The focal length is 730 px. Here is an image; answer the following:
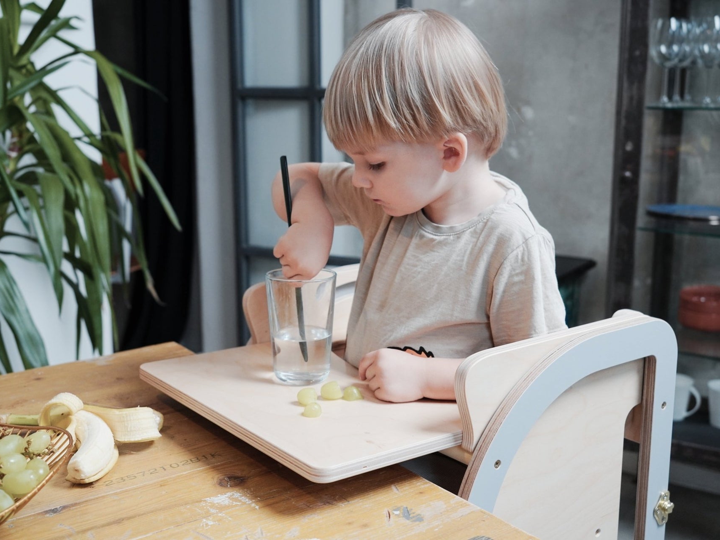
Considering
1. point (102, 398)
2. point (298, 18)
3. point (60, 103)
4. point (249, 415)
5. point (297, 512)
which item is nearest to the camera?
point (297, 512)

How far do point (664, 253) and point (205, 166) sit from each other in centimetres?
180

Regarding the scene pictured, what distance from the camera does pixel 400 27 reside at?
3.12ft

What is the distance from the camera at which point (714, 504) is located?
2.16 meters

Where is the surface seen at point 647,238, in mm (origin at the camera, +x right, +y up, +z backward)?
(824, 89, -2093)

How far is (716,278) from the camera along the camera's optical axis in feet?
7.01

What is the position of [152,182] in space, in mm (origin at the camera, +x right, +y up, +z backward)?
(-526, 223, -1841)

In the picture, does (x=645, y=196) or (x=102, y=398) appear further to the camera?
(x=645, y=196)

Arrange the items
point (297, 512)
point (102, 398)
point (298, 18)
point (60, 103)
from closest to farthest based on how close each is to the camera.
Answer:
point (297, 512)
point (102, 398)
point (60, 103)
point (298, 18)

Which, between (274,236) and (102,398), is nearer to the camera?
(102,398)

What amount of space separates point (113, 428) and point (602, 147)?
188 centimetres

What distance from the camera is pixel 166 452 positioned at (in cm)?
84

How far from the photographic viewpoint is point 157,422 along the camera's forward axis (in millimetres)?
883

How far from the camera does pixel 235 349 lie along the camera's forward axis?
110cm

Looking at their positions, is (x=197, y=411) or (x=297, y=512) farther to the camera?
(x=197, y=411)

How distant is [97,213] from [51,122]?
9.3 inches

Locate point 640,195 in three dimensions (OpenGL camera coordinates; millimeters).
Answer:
(789, 211, -2052)

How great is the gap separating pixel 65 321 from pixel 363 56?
58.5 inches

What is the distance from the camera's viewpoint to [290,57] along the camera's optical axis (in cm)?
270

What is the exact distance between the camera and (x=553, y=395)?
0.82 m

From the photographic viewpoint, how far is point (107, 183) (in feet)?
8.93

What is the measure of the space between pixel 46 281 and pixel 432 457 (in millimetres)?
1473

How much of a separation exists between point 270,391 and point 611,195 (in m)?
1.50
